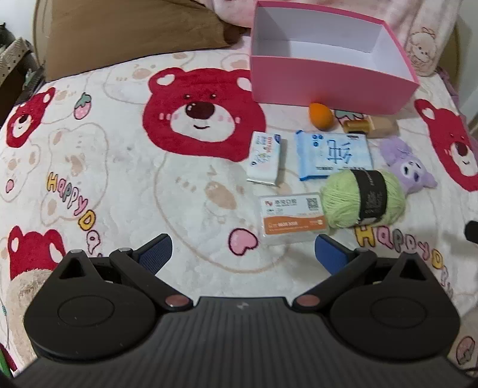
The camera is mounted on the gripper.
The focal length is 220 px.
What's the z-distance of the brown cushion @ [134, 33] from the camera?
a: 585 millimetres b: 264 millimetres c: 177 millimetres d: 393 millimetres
d: 393 millimetres
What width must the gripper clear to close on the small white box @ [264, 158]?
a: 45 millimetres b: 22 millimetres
a: 45 millimetres
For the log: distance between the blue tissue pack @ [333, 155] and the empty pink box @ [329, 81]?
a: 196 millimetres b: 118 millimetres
b: 118 millimetres
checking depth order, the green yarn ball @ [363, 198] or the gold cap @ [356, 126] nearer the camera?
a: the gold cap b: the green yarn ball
b: the green yarn ball
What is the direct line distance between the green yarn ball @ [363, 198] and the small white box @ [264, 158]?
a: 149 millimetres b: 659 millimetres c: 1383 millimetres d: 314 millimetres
a: 149 millimetres
